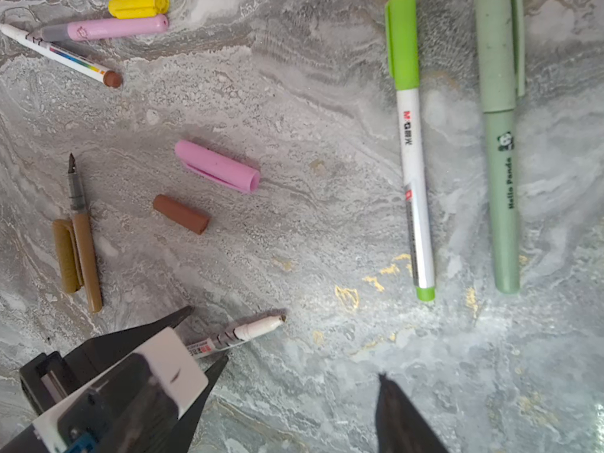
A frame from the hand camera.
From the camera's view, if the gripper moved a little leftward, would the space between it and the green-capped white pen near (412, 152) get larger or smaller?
larger
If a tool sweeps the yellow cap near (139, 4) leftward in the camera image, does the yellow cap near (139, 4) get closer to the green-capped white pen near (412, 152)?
no
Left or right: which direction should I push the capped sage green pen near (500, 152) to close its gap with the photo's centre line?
left
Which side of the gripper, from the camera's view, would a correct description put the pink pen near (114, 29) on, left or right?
left
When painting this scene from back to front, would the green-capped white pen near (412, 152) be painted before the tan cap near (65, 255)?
no
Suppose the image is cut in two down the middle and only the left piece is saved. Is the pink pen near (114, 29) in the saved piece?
yes
